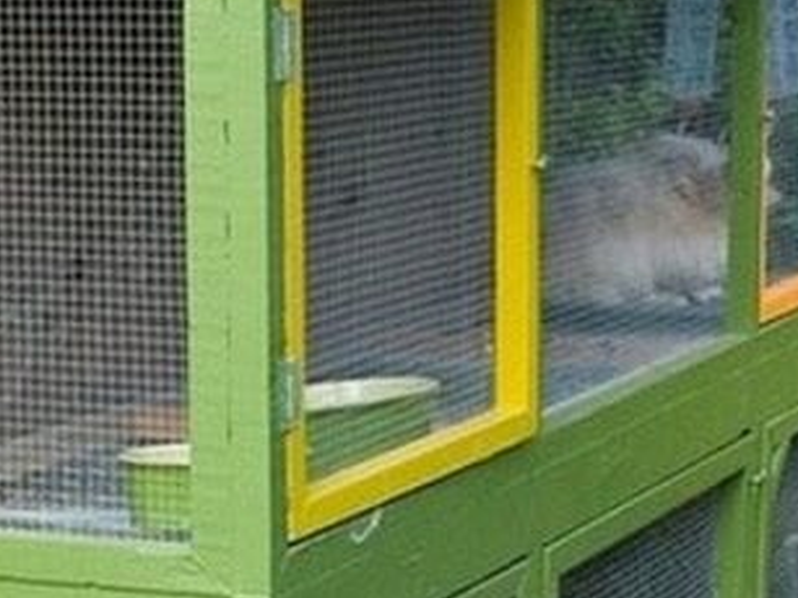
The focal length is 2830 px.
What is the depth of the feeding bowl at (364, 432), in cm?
313.4
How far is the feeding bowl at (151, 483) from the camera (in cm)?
292.2
